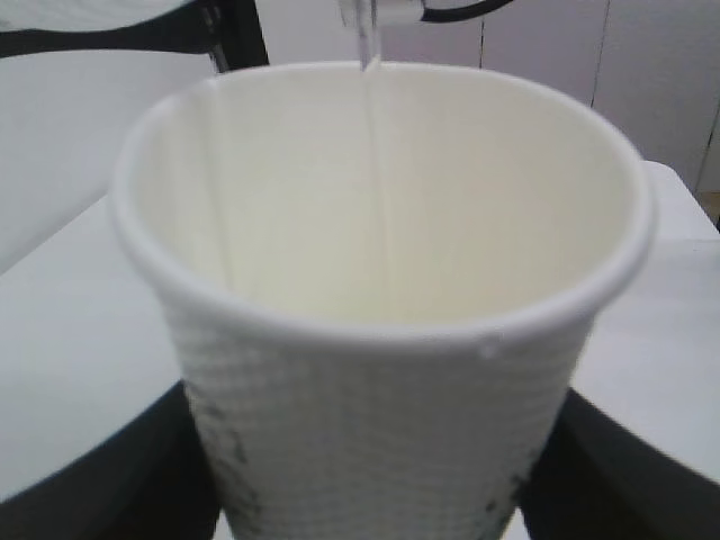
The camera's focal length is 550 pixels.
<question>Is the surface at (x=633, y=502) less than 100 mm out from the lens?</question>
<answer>Yes.</answer>
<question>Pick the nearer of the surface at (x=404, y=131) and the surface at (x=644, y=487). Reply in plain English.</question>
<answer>Looks like the surface at (x=644, y=487).</answer>
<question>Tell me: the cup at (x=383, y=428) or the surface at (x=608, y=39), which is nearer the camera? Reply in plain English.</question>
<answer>I'd say the cup at (x=383, y=428).</answer>
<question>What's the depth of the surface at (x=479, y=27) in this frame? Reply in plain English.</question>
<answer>I'd say 1420 mm.</answer>
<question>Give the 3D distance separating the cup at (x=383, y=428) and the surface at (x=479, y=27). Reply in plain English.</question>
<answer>~1510 mm</answer>
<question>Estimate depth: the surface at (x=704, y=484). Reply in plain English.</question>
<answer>Somewhere near 72 mm.</answer>
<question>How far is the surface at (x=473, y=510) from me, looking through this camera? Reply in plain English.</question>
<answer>It's roughly 80 mm from the lens.</answer>
